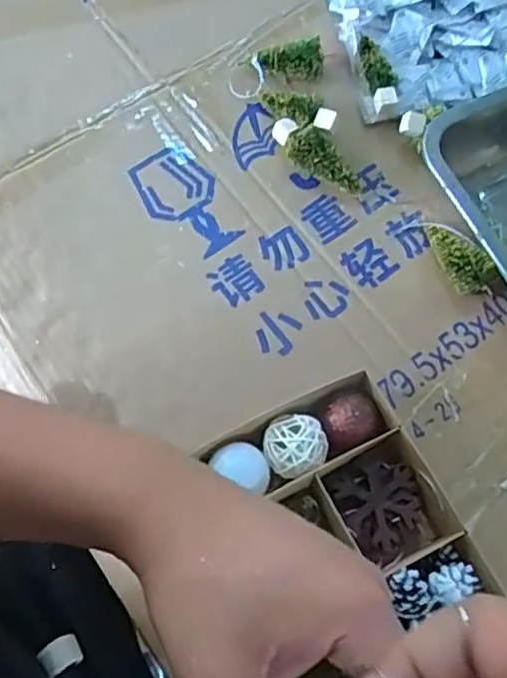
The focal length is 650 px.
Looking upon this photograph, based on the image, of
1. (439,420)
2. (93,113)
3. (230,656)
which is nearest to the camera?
(230,656)

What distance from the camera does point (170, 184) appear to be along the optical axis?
50.2 cm

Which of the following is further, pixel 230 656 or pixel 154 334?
pixel 154 334

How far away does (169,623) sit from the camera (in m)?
0.23

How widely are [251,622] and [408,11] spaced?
0.49 metres

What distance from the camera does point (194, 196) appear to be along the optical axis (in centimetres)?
50.0

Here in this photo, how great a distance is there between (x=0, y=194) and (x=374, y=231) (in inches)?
11.50

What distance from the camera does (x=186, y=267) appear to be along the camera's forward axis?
0.48 meters

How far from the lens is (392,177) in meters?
0.52

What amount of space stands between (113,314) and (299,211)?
0.16 meters

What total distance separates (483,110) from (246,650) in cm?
42.2

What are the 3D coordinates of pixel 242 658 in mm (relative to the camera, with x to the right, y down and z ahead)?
(-4, 107, 223)

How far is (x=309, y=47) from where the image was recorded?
51.1cm

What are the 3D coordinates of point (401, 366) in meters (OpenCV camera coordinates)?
(0.104, 0.019, 0.462)

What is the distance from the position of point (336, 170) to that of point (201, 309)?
150mm

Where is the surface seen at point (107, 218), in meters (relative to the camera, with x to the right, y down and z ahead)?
(-0.112, -0.093, 0.490)

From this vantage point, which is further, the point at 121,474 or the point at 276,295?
the point at 276,295

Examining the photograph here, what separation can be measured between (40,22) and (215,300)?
30.9cm

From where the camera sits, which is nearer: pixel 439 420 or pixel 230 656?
pixel 230 656

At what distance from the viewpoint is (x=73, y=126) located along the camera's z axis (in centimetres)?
51.1

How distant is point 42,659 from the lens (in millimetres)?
380

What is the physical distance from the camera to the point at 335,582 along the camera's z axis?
0.23 metres

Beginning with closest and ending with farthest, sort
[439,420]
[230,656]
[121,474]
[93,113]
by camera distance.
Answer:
[230,656] < [121,474] < [439,420] < [93,113]
